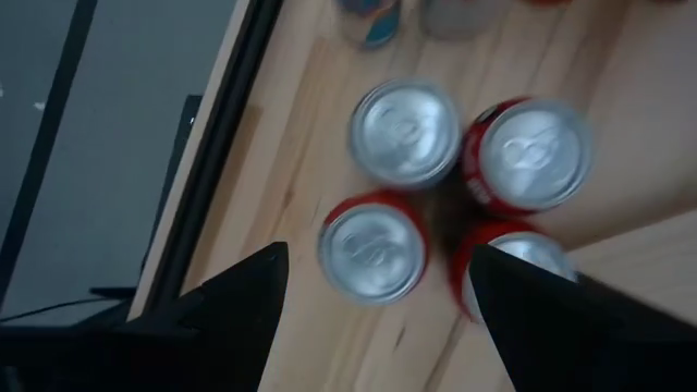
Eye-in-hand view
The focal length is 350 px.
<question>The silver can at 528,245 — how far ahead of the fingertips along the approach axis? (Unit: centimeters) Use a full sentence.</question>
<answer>The forward offset of the silver can at 528,245 from the gripper's fingertips along the gripper's axis is 6.0 cm.</answer>
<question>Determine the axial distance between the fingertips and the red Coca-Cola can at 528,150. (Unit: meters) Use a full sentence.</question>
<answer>Ignoring sideways offset, the red Coca-Cola can at 528,150 is ahead of the fingertips along the gripper's axis by 0.073 m.</answer>
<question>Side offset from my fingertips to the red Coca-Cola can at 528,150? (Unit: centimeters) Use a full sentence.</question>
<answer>Seen from the wrist camera, the red Coca-Cola can at 528,150 is offset from the fingertips by 7.7 cm to the right.</answer>
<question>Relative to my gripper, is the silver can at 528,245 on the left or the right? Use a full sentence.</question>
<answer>Relative to the end effector, the silver can at 528,245 falls on the right.</answer>
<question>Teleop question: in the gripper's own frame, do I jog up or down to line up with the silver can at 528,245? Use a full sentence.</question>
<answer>To aim directly at the silver can at 528,245, the end effector must shift, in its own frame, down.</answer>
